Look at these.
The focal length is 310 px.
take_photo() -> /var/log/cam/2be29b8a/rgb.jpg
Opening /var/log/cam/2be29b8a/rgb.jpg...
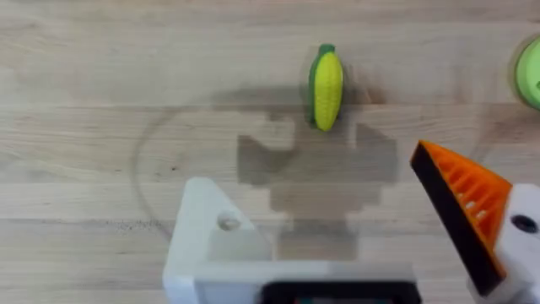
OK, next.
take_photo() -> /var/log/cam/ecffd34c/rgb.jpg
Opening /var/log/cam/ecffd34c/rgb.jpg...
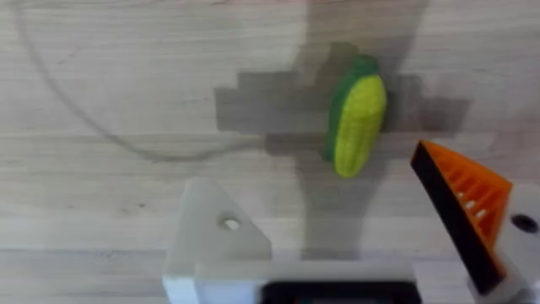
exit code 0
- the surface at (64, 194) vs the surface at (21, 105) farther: the surface at (64, 194)
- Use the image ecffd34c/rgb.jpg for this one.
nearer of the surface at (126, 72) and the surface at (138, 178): the surface at (126, 72)
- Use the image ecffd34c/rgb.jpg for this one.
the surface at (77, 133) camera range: 24.0cm
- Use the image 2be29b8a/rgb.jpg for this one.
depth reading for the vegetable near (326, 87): 32.8cm
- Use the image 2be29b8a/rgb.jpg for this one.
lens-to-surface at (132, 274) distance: 37.3cm
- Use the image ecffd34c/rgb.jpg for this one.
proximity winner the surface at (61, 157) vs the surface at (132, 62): the surface at (132, 62)
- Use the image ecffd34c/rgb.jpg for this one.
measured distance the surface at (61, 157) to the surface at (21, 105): 4.7cm
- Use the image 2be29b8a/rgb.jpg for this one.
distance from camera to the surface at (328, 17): 37.5cm
